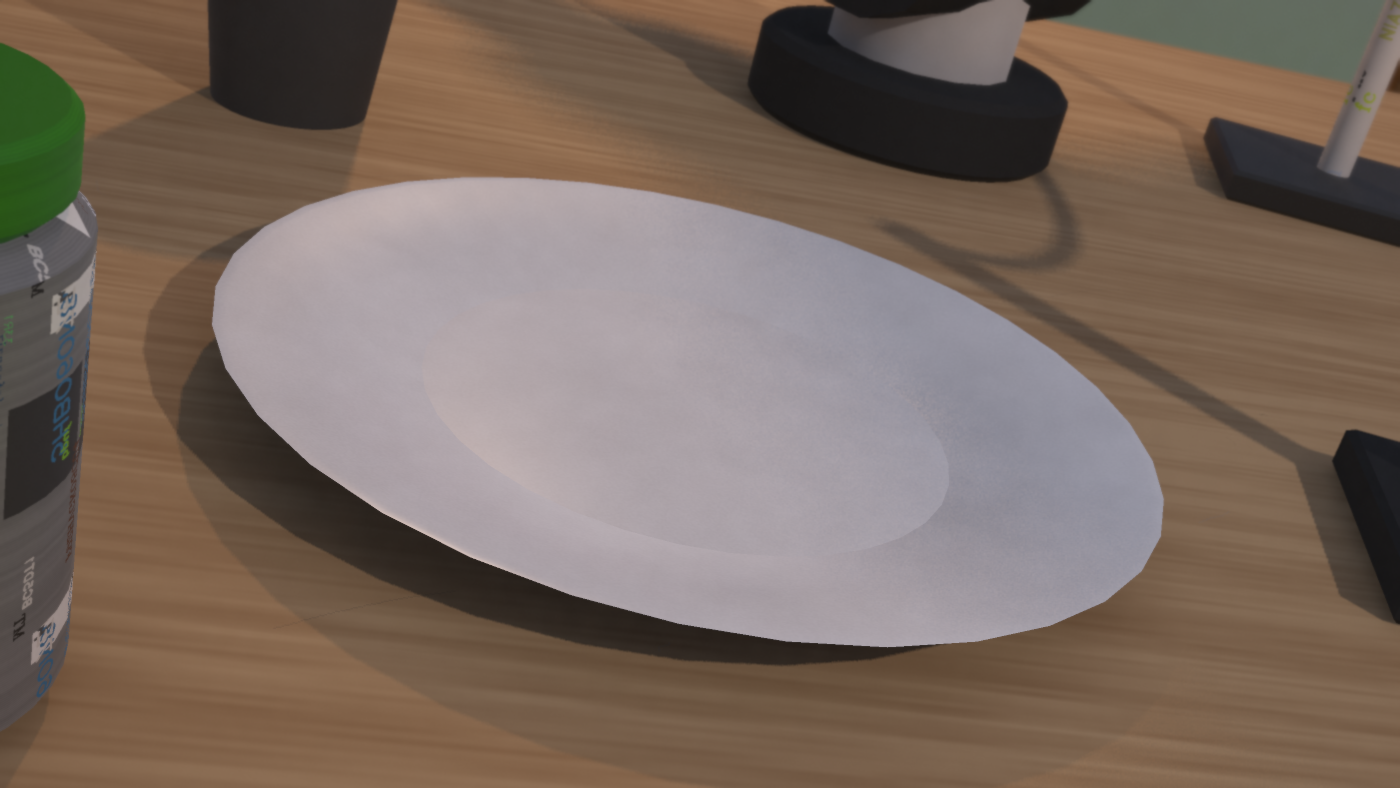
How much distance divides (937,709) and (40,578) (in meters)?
0.179

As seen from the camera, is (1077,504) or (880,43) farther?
(880,43)

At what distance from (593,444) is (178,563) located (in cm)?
11.1

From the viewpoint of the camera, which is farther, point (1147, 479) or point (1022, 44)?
point (1022, 44)

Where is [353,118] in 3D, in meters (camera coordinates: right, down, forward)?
(-0.123, -0.098, 0.575)

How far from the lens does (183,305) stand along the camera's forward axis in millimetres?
425

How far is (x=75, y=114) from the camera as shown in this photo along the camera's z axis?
240mm

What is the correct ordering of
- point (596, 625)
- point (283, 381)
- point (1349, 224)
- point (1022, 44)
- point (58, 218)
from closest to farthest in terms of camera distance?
point (58, 218)
point (596, 625)
point (283, 381)
point (1349, 224)
point (1022, 44)

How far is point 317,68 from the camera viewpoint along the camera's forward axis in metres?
0.552

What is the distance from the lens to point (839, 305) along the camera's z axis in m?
0.503

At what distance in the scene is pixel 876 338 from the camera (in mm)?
491

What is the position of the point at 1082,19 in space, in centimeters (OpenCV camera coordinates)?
(86.3, -84.5, 365.7)

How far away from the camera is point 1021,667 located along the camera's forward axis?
14.23 inches

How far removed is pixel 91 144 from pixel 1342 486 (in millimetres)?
399

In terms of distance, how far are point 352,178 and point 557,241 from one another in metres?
0.083

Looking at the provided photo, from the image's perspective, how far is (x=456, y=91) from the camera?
0.642 m

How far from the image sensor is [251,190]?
0.504m
